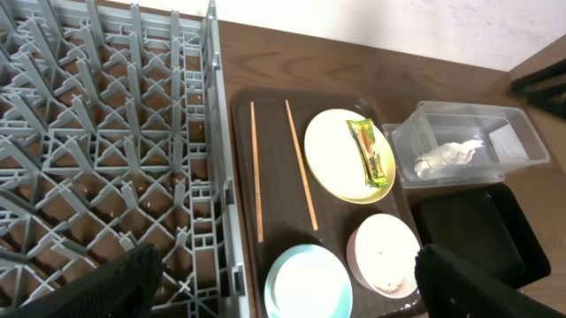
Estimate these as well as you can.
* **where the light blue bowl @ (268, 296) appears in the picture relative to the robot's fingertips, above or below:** below
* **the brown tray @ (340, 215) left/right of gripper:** right
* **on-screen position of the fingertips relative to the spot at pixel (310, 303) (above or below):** above
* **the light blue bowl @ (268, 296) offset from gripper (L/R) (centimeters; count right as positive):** -2.1
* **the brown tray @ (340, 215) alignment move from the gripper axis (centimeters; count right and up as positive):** (9.2, -22.0)
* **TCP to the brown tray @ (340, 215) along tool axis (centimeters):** 31.4
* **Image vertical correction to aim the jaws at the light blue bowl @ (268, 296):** down
